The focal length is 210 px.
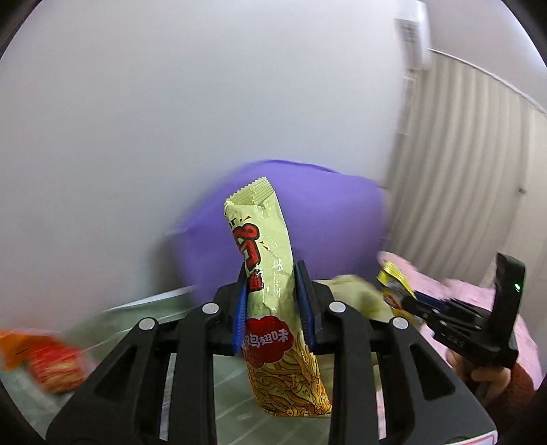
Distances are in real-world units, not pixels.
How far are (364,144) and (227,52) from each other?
2.312ft

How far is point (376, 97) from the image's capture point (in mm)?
737

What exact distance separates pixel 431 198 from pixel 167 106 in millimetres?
1684

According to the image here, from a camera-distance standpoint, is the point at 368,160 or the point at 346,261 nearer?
the point at 346,261

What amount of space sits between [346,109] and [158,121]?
0.568m

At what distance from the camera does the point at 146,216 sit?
10.13 inches

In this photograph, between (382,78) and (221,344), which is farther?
(382,78)

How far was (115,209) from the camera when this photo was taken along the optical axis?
0.216 meters

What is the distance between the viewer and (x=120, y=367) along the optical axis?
43mm

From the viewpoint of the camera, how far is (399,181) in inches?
54.88

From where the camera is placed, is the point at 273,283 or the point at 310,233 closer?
the point at 273,283

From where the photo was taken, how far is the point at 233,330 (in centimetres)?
6.9

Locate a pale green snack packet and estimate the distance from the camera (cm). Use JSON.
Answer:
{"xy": [270, 273], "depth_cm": 9.9}

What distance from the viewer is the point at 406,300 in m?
0.196

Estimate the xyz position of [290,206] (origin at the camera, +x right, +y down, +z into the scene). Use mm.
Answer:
(34, -25, 370)

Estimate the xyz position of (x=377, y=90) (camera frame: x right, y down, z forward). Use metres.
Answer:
(0.481, -0.582, 0.722)

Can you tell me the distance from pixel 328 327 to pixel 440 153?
1716 millimetres

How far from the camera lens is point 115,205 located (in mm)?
214
